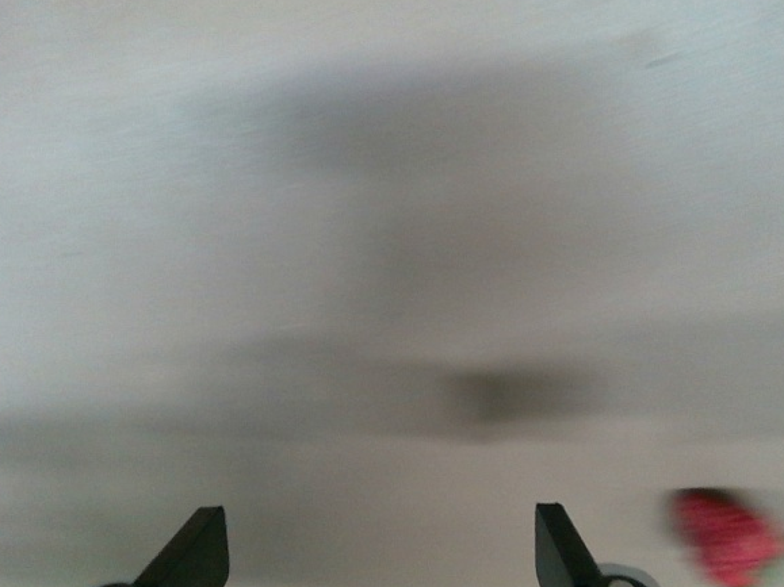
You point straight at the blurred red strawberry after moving 127mm right and 24mm down.
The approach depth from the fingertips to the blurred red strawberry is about 26mm.
